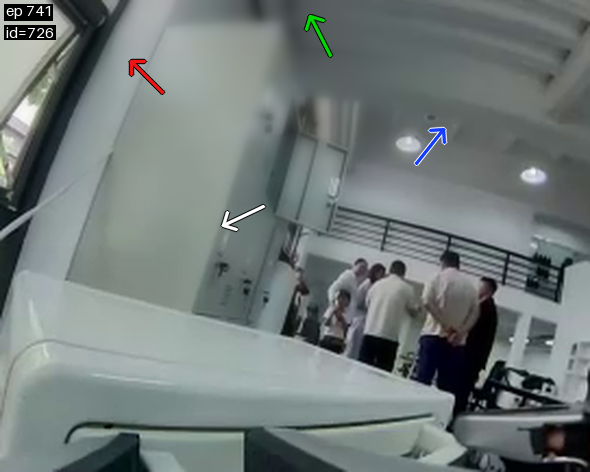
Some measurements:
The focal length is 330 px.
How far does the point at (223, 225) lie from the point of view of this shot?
79.9 centimeters

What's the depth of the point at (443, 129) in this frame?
622.1 centimeters

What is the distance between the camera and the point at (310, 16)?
209.7 centimeters

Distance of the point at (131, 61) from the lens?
96.3 centimeters

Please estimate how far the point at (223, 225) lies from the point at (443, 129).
649.6 centimeters

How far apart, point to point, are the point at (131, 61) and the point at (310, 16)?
158.6 centimeters

